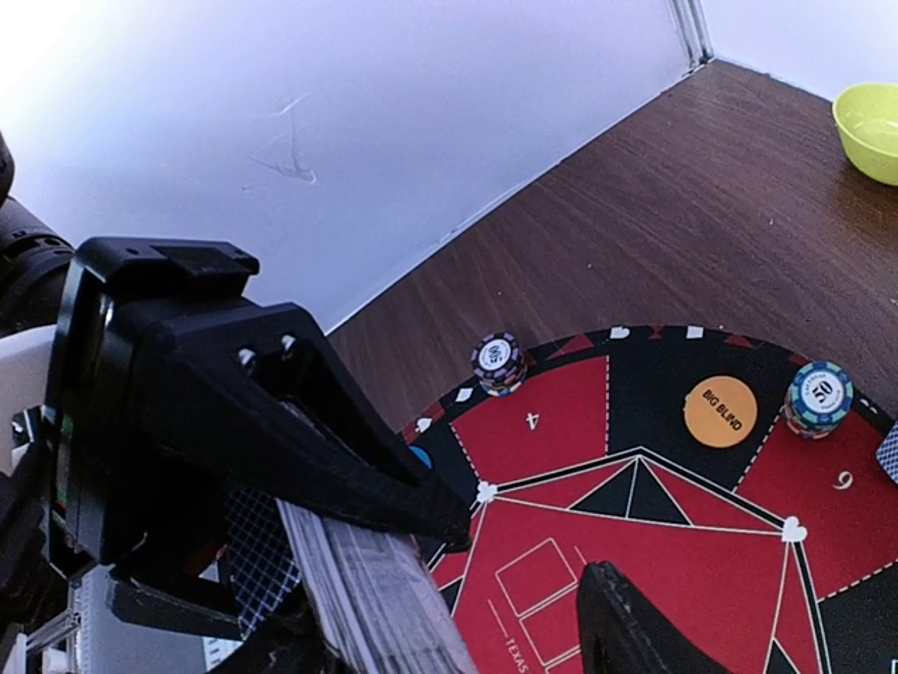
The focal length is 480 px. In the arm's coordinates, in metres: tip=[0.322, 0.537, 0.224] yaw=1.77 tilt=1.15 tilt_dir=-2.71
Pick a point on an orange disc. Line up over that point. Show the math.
Orange disc: pixel (721, 406)
Where the gripper would land: (463, 589)
Offset right in the image ≈ 0.086 m
Offset up in the image ≈ 0.117 m
Image right, in the arm's axes = (cos(yaw), sin(yaw)) = (cos(1.77), sin(1.77)) = (-0.198, 0.980)
Image up, in the arm's axes = (-sin(yaw), cos(yaw)) = (-0.980, -0.198)
Move = offset right × image right + offset up × image up = 0.086 × (-0.198, 0.980) + 0.117 × (-0.980, -0.198) = (-0.132, 0.061) m
Goal = tip + move = (0.322, 0.537) + (-0.132, 0.061) = (0.190, 0.598) m
Distance to move = √((-0.132)² + 0.061²) = 0.145 m
Lined up to begin with (within 0.02 m)? 0.145 ≥ 0.02, so no
